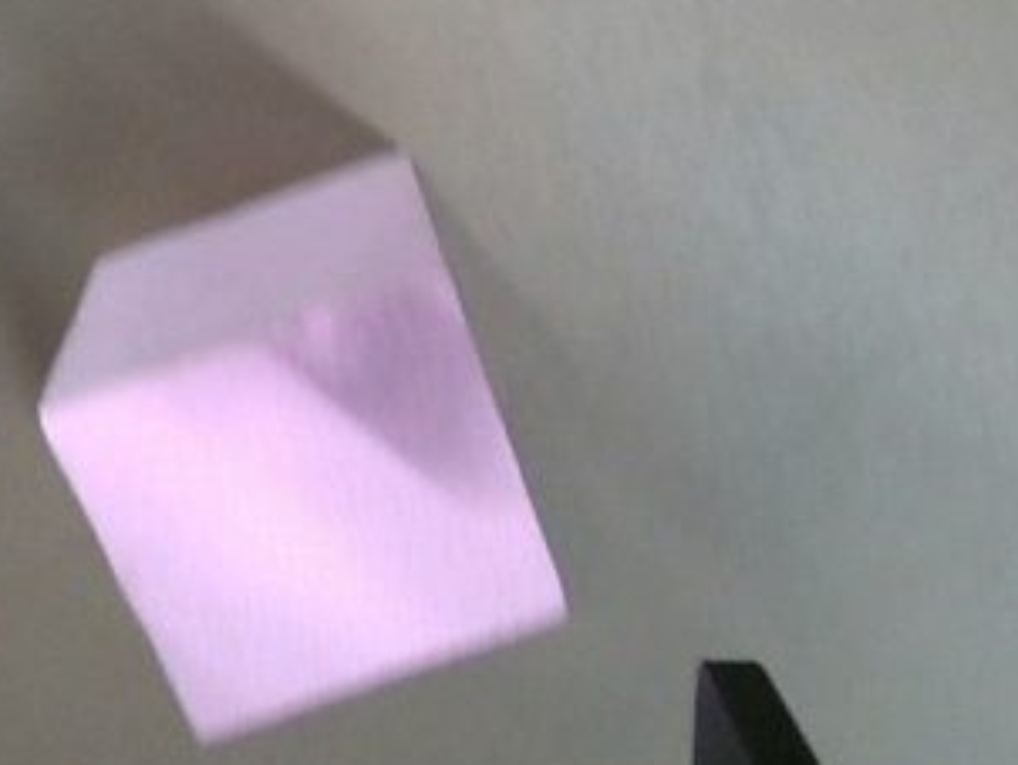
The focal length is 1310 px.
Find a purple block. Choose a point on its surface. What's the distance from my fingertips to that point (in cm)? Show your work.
Where the fingertips would meet: pixel (313, 727), depth ≈ 16.4 cm
Purple block: pixel (267, 412), depth ≈ 18.0 cm
Forward = object depth - fingertip depth = 18.0 - 16.4 = 1.6 cm
Right of the fingertips ≈ -0.7 cm
Down from the fingertips ≈ -3.8 cm
Distance = sqrt(forward^2 + right^2 + down^2) = sqrt(1.6^2 + (-0.7)^2 + (-3.8)^2) = 4.2 cm
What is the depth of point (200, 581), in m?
0.19
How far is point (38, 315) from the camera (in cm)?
23.7
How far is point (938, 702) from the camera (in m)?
0.28
